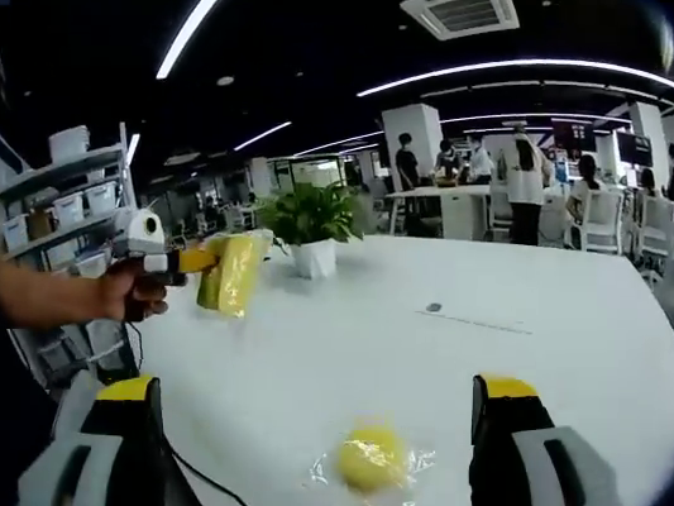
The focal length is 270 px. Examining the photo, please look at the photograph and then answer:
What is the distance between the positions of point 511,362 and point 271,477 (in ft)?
1.399

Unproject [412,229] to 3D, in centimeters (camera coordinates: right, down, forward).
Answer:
(121.4, -37.8, 414.0)

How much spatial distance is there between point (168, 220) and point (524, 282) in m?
5.675

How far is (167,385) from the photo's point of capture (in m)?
0.413

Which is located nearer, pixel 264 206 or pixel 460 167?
pixel 264 206

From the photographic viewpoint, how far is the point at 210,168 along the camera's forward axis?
5109 mm

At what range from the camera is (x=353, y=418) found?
33.5 centimetres

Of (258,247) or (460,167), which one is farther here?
(460,167)

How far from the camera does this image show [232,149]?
17.222 feet

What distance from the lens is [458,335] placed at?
1.612 feet

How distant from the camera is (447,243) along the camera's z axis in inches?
43.11

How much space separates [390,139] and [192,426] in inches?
223.86

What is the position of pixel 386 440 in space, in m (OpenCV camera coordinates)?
(0.061, 0.214, 0.247)

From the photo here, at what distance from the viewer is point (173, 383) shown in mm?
420

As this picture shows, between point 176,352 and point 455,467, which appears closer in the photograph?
point 455,467

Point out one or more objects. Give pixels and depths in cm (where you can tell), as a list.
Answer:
- potted plant (312, 225): 84.3 cm
- clear wrapper (373, 461)

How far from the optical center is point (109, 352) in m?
0.856

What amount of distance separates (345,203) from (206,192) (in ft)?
17.038
